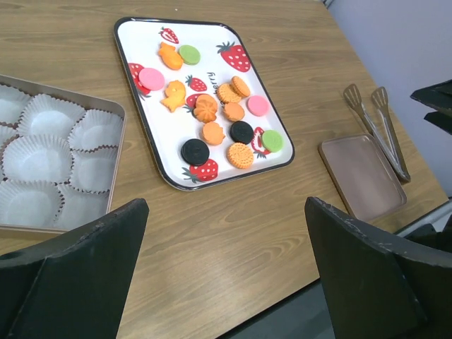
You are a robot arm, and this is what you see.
Picture the gripper moving 4 inches forward the way it points: would its fingertips end up short of the orange cookie at (241, 157)? yes
Which horizontal direction, as seen in the wrist camera image, should the orange cookie at (241, 157) be moved so it's aligned with the gripper? left
Suppose the black cookie at (195, 152) doesn't move. Would the gripper need to move left to come in line with it? yes
Picture the gripper moving 20 inches forward the way it points: would its fingertips end up short of the black cookie at (195, 152)? no
